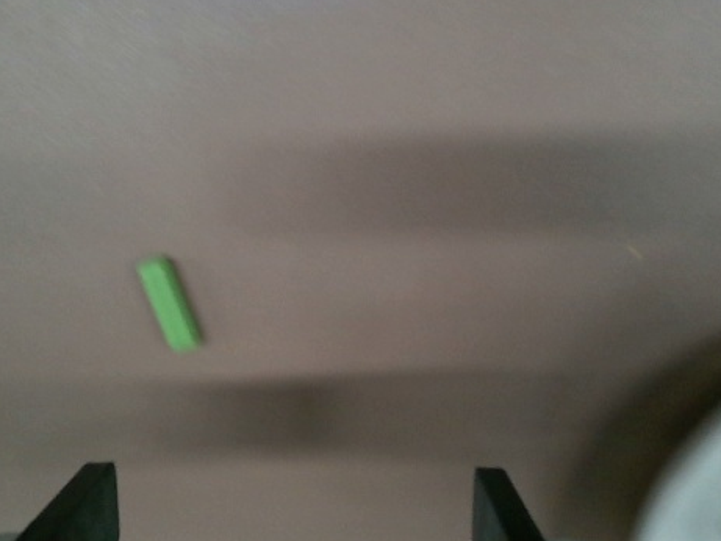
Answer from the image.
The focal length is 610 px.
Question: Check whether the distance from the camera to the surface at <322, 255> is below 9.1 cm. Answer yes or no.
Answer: no

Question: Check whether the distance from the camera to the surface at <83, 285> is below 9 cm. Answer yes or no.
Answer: no

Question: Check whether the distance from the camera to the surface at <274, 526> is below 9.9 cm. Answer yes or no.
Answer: no

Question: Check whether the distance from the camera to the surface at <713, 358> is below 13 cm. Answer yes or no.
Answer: no

